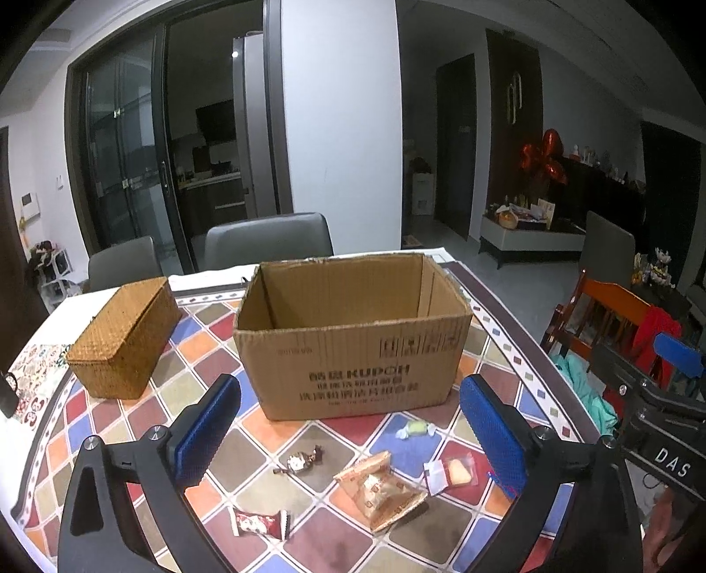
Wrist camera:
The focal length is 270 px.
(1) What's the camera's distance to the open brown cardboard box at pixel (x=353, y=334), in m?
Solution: About 0.232m.
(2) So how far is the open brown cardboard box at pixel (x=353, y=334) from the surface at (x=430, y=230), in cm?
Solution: About 299.8cm.
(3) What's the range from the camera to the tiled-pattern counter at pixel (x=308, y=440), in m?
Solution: About 0.286m.
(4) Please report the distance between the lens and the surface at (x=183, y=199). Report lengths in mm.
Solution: About 2811mm.
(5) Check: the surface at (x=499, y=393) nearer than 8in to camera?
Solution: No.
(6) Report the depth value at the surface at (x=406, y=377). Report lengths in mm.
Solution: About 272mm.
